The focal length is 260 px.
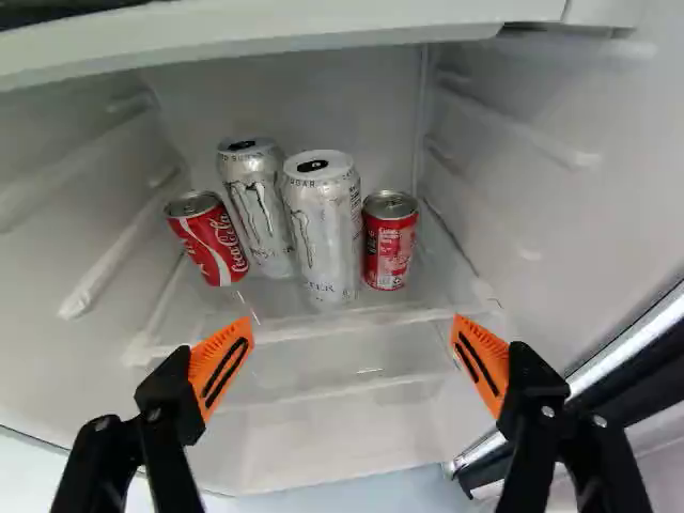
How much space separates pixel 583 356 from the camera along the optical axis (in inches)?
7.87

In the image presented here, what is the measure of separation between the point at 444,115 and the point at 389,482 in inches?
24.85

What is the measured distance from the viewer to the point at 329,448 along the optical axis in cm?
50.5

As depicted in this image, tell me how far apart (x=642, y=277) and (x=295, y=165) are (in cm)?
24.4

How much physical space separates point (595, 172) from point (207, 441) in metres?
0.554

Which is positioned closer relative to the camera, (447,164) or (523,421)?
(523,421)

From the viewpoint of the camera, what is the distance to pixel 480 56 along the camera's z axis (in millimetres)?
254

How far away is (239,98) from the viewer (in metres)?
0.343

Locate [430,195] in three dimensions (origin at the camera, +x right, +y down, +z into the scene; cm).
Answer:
(12.9, -12.2, 42.4)

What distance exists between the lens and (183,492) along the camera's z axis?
0.259ft

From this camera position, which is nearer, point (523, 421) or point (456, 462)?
point (523, 421)

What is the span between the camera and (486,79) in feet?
0.827

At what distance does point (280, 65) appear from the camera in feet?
1.070

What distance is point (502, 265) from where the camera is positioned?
27.2 centimetres

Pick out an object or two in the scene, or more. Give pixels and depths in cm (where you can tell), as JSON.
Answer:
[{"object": "upright red can", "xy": [389, 244], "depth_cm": 25.7}, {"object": "tilted red can", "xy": [206, 239], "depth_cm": 27.2}, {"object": "clear shelf", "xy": [294, 329]}, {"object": "taller-looking silver can", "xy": [322, 229], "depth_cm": 20.8}]

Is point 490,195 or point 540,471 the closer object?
point 540,471

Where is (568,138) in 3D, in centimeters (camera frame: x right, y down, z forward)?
(15.5, -9.4, 18.0)

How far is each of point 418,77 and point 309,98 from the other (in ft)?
0.517
